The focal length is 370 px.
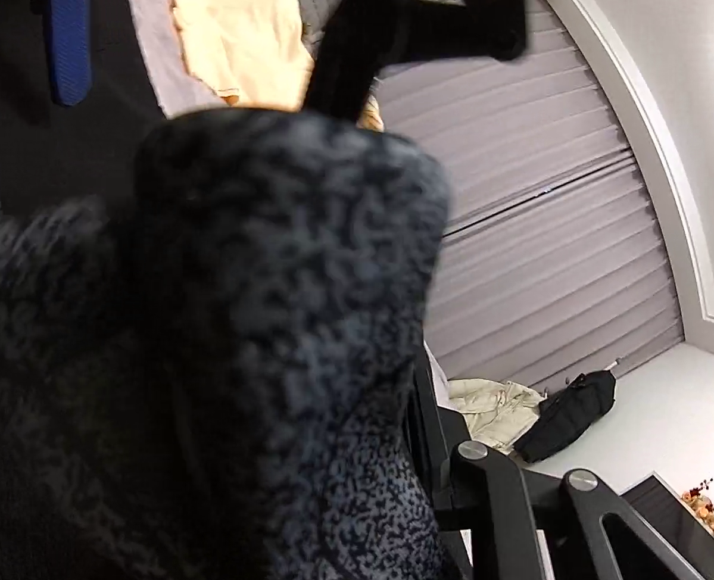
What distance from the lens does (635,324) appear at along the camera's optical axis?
1.874 metres

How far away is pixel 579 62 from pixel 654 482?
8.020 feet

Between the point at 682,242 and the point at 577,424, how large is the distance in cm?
130.4

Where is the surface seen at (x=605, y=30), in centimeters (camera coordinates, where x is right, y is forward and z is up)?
(148.0, 142.2, 159.4)

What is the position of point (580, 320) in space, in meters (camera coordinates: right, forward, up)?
(1.355, 1.939, -0.190)

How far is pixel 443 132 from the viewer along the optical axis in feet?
6.115

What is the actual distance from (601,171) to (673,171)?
0.491 metres

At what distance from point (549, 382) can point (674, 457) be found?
1001mm

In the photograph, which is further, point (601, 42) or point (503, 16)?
point (601, 42)

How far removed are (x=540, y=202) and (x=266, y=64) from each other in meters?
1.833

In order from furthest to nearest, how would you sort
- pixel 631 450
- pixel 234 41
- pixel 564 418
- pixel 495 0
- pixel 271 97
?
pixel 564 418, pixel 631 450, pixel 271 97, pixel 234 41, pixel 495 0

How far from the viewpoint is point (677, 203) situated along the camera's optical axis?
1.514 metres

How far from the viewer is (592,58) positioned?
162.4 centimetres

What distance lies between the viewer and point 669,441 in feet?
3.998

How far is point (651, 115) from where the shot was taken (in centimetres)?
146.7

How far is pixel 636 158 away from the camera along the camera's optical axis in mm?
1717

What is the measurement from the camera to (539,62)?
5.698 ft

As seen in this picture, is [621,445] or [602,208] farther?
[602,208]

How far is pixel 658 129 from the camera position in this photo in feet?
4.820

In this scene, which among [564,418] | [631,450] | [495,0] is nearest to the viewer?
[495,0]

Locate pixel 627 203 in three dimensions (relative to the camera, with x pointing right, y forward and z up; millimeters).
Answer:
(1662, 1777, 541)

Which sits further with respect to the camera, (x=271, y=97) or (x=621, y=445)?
(x=621, y=445)

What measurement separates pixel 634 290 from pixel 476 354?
1136 mm
